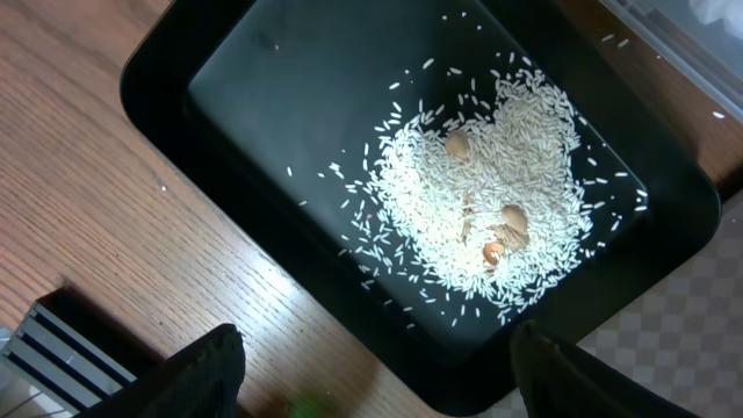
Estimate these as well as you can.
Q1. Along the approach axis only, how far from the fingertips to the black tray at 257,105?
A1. The approach-axis offset between the TCP and the black tray at 257,105 is 16cm.

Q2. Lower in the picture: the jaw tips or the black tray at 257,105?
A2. In the picture, the jaw tips appear lower than the black tray at 257,105.

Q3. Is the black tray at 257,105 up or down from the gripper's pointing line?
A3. In gripper coordinates, pointing straight at the black tray at 257,105 requires the gripper to move up.

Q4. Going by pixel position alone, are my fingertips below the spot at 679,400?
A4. No.

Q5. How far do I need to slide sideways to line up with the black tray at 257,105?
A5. The left/right displacement of the black tray at 257,105 relative to the tool tip is 7cm left.

